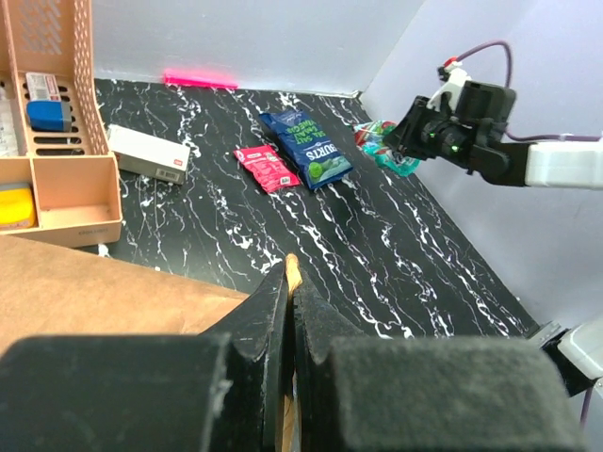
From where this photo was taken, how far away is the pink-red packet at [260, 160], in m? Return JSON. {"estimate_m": 0.673}
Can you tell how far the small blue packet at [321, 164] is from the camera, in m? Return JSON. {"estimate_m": 0.712}
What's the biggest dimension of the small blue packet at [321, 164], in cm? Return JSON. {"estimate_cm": 17.6}
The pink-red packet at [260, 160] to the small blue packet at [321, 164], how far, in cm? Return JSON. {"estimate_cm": 12.1}
